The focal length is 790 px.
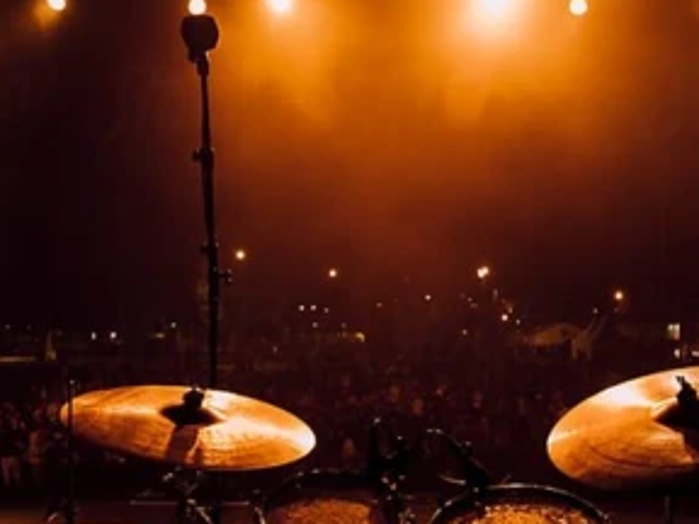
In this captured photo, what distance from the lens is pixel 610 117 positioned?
1209 cm

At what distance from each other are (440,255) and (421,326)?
59.9 ft

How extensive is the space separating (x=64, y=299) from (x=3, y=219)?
9.17 feet

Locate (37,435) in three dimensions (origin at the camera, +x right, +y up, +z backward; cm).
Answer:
(-460, -259, -1174)

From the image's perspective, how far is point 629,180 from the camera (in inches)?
557

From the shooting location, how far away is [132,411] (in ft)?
10.6

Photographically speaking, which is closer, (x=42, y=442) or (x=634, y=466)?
(x=634, y=466)

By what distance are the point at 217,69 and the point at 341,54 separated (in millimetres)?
1793

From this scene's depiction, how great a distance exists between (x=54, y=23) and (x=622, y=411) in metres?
9.97

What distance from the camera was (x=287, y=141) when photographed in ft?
43.9

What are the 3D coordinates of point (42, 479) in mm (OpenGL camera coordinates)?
(-4463, -3185, -11488)

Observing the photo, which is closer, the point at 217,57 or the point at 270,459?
the point at 270,459

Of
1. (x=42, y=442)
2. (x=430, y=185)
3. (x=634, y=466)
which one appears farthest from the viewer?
(x=430, y=185)

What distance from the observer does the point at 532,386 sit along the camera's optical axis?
1549cm

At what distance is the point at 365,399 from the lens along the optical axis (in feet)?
46.0

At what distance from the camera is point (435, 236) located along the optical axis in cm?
2054

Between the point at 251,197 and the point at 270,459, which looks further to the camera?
the point at 251,197

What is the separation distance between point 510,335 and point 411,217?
26.9 m

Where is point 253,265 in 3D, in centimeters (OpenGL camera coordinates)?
(-303, -17, -2548)

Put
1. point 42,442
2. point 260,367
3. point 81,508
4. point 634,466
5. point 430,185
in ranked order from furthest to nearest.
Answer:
point 260,367 > point 430,185 > point 42,442 > point 81,508 > point 634,466

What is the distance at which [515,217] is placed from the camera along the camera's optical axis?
55.9 ft

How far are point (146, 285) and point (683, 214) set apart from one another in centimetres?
1342

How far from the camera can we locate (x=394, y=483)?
135 inches
